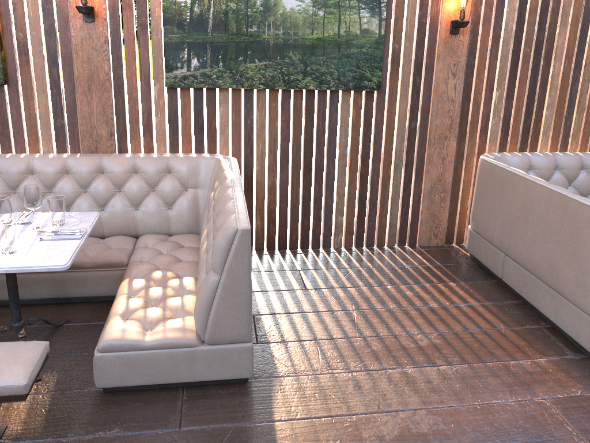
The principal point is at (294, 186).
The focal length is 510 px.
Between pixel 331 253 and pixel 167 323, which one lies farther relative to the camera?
pixel 331 253

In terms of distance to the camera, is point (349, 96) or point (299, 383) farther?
point (349, 96)

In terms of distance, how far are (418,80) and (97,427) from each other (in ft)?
10.6

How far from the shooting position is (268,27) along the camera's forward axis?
3.74m

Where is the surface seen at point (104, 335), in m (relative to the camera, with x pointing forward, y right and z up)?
(2.46, -0.92, -0.72)

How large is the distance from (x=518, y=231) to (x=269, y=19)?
2331 mm

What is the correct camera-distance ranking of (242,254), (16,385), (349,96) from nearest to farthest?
1. (16,385)
2. (242,254)
3. (349,96)

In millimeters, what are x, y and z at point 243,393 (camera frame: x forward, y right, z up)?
(2542, -257, -1029)

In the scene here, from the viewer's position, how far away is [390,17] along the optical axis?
3.92 metres

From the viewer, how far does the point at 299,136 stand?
4074 mm

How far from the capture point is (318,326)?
317cm

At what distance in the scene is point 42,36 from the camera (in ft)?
11.8

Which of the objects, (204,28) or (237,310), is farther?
(204,28)

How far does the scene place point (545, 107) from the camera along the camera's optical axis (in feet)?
14.2

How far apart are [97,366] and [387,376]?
1467mm

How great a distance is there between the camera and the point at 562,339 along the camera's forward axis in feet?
10.2

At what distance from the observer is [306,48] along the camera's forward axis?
382 centimetres

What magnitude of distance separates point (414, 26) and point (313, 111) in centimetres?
102

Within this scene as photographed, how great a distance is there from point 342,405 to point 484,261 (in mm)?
2034

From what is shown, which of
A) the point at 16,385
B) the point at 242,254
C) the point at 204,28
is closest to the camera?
the point at 16,385

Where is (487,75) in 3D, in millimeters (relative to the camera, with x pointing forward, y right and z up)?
(4172, 1572, 914)

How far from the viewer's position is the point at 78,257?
3.31 metres

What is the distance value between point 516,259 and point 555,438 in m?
1.47
